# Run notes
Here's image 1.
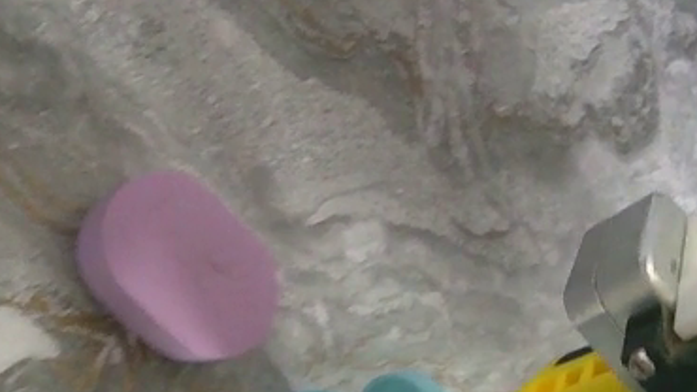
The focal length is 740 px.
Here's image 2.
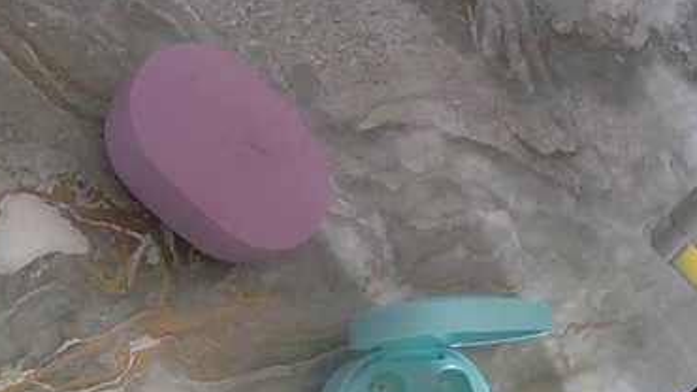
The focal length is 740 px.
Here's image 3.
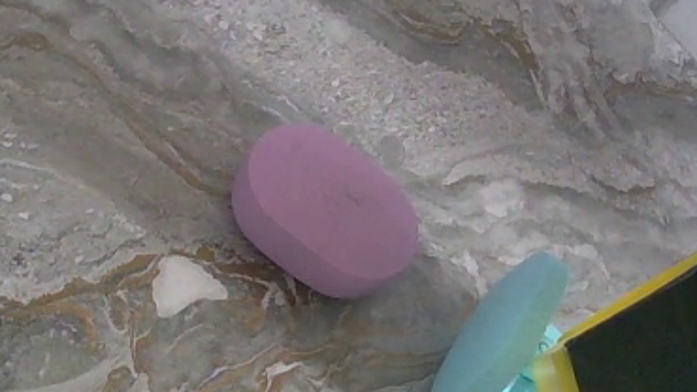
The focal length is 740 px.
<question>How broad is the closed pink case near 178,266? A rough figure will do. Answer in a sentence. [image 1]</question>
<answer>The true width of the closed pink case near 178,266 is 59 millimeters.</answer>
